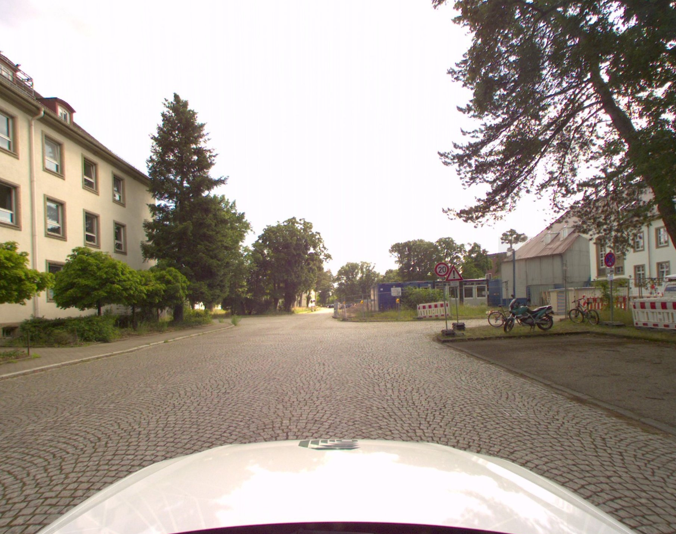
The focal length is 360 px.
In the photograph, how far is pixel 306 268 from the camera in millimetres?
70453

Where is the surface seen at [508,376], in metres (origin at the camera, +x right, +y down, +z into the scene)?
(3.48, 2.23, 7.40)

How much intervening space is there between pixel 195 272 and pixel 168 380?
20.9 metres

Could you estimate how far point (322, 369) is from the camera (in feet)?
26.7

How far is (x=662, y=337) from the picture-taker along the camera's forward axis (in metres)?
10.8

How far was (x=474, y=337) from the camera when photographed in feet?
45.0

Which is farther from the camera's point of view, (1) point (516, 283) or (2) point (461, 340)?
(1) point (516, 283)

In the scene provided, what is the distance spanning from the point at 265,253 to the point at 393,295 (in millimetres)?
38064

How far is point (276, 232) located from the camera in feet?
198

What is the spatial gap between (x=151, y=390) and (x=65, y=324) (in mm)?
13548

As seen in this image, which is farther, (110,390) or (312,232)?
(312,232)

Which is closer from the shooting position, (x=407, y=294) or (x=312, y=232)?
(x=407, y=294)

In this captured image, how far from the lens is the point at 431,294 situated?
32.2 meters

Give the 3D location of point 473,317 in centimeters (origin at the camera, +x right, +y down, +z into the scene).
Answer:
(865, 322, 2340)

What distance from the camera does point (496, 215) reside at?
1871 cm

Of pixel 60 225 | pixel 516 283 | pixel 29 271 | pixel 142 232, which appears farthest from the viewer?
pixel 516 283

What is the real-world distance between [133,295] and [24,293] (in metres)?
7.27

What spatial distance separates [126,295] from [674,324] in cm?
2205

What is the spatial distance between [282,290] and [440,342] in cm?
5209

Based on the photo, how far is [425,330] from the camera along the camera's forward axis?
18.4 metres

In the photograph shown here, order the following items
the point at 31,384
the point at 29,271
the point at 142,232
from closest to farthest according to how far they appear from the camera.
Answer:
the point at 31,384
the point at 29,271
the point at 142,232

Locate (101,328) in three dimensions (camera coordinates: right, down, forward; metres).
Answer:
(-11.23, 2.86, 16.49)

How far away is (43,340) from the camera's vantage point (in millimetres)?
15323
